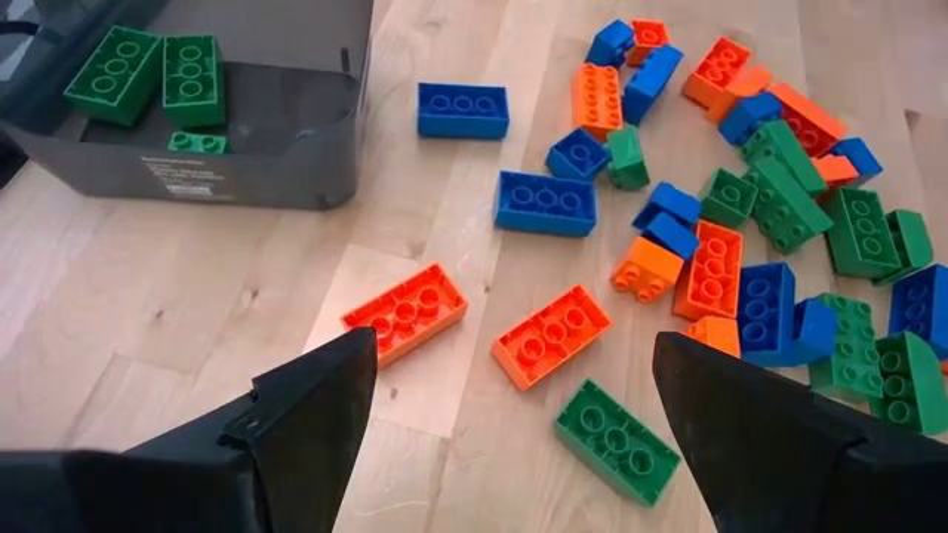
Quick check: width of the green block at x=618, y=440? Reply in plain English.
The green block at x=618, y=440: about 4 centimeters.
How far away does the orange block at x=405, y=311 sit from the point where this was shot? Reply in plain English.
Its depth is about 28 centimeters.
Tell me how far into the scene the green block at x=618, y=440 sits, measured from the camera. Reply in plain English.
The depth is 26 centimeters.
